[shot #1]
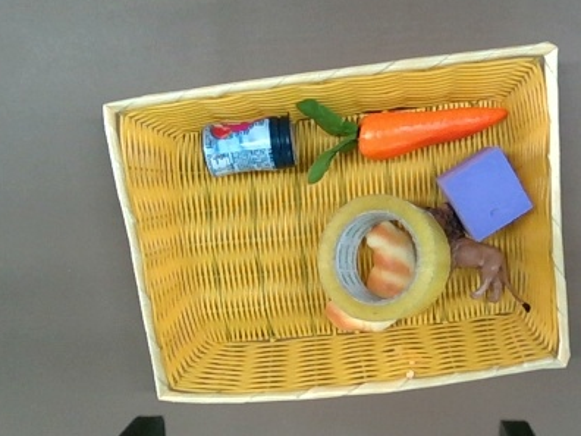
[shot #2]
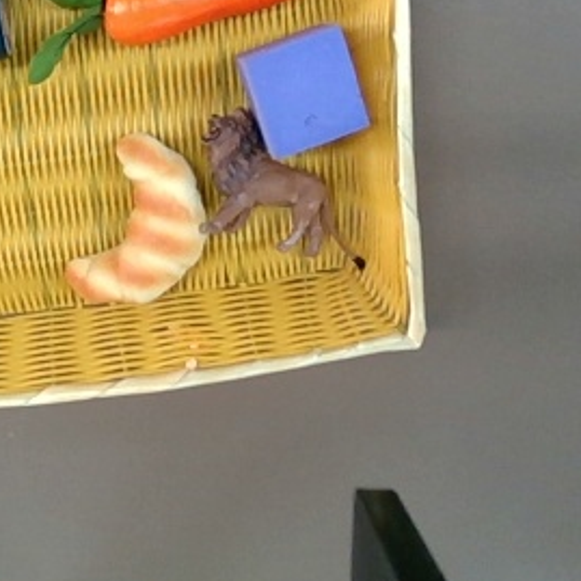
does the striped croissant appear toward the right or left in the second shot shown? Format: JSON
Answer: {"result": "left"}
